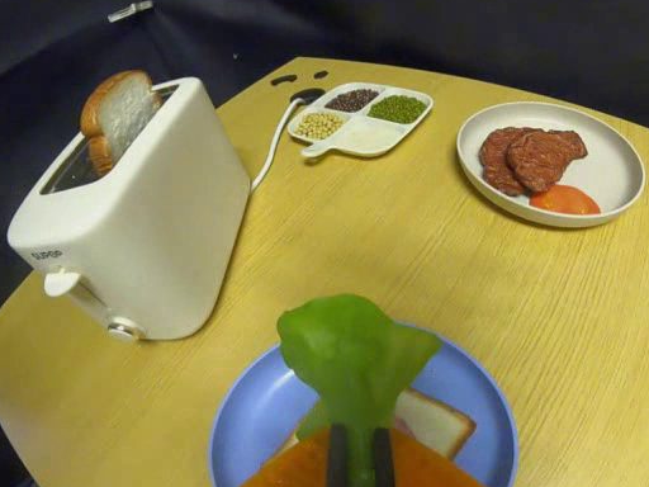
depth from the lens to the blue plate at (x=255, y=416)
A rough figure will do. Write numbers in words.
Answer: twenty-seven centimetres
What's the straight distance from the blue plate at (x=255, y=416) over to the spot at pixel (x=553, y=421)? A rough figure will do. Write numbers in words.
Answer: twenty-one centimetres
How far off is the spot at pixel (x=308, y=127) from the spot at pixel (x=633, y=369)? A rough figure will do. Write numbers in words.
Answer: forty-seven centimetres
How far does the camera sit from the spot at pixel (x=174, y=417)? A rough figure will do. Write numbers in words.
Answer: thirty centimetres
